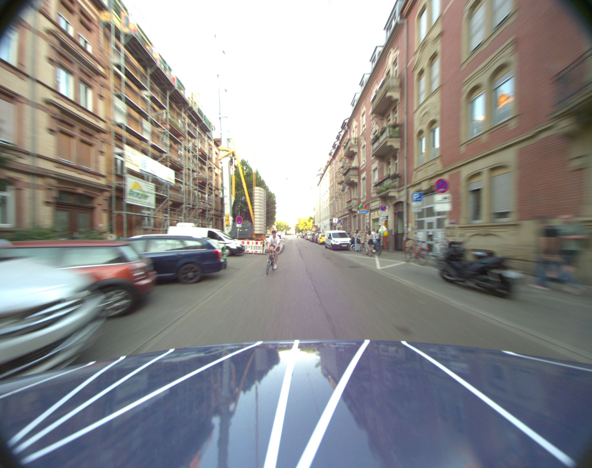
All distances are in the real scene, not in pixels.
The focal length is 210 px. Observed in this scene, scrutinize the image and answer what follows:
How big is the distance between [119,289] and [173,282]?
2448 mm

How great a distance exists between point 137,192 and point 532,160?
21.0 m

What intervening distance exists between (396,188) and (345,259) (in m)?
6.66

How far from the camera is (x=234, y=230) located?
60.2 ft

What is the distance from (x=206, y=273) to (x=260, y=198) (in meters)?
12.6

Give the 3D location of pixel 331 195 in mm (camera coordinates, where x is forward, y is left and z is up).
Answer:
(40434, -6734, 7941)

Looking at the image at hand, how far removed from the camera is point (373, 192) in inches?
771

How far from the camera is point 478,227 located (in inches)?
326

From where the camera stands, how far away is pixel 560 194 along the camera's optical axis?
18.9 feet

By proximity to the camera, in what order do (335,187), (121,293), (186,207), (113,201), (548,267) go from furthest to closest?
(335,187), (186,207), (113,201), (548,267), (121,293)

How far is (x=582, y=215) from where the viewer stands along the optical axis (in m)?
5.29

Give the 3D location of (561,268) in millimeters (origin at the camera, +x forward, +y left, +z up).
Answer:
(4586, -5840, -718)

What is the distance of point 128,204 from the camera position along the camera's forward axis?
47.3 feet

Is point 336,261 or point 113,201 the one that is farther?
point 113,201

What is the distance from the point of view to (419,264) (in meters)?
8.98

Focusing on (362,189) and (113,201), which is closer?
(113,201)

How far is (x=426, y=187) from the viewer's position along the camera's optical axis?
11534 millimetres

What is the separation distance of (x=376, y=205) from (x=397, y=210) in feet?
11.5

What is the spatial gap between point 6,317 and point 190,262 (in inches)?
184

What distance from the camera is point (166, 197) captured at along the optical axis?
18938mm

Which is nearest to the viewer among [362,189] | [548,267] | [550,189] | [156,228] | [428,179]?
[548,267]

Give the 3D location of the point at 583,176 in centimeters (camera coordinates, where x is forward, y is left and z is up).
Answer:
(527, -726, 150)

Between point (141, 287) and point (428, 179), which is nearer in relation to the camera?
point (141, 287)
